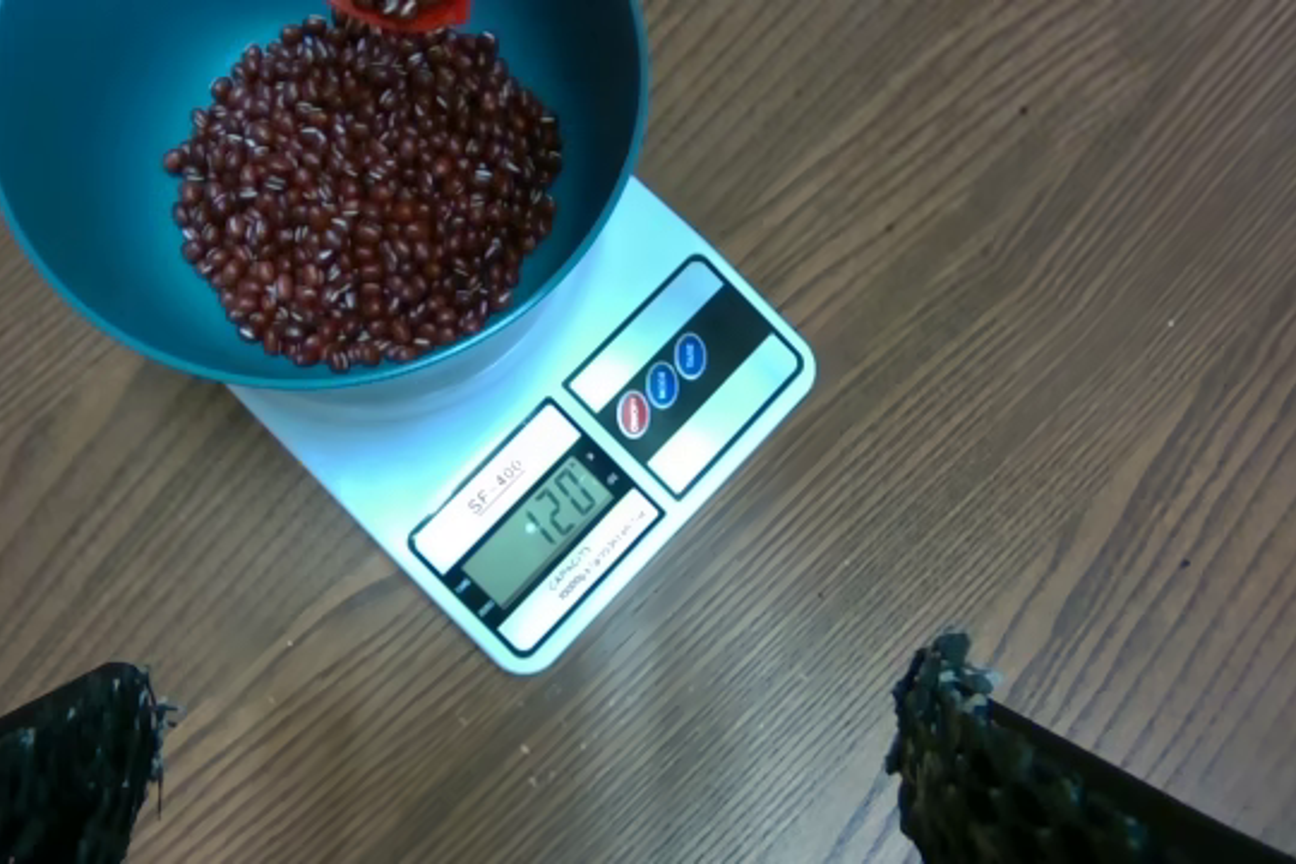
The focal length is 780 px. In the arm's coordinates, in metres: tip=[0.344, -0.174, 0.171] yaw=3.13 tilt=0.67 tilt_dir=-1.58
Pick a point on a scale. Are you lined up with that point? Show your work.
Scale: at (529, 459)
Where the gripper would land if lowered straight down: (531, 641)
Error right in the picture ≈ -0.002 m
Error up in the picture ≈ 0.059 m
Picture right, in the arm's axes = (cos(yaw), sin(yaw)) = (cos(3.13), sin(3.13)) = (-1.000, 0.012)
Picture up, in the arm's axes = (-sin(yaw), cos(yaw)) = (-0.012, -1.000)
Move = error right × picture right + error up × picture up = -0.002 × (-1.000, 0.012) + 0.059 × (-0.012, -1.000) = (0.001, -0.059) m
Goal = tip + move = (0.344, -0.174) + (0.001, -0.059) = (0.345, -0.233) m
Distance to move = √(0.001² + (-0.059)²) = 0.059 m
Lined up (within 0.02 m)? 0.059 ≥ 0.02, so no
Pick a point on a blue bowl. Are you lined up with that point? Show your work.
Blue bowl: at (97, 68)
Where the gripper would land if lowered straight down: (531, 641)
Error right in the picture ≈ -0.130 m
Error up in the picture ≈ 0.163 m
Picture right, in the arm's axes = (cos(yaw), sin(yaw)) = (cos(3.13), sin(3.13)) = (-1.000, 0.012)
Picture up, in the arm's axes = (-sin(yaw), cos(yaw)) = (-0.012, -1.000)
Move = error right × picture right + error up × picture up = -0.130 × (-1.000, 0.012) + 0.163 × (-0.012, -1.000) = (0.128, -0.165) m
Goal = tip + move = (0.344, -0.174) + (0.128, -0.165) = (0.472, -0.339) m
Distance to move = √(0.128² + (-0.165)²) = 0.209 m
Lined up (within 0.02 m)? 0.209 ≥ 0.02, so no
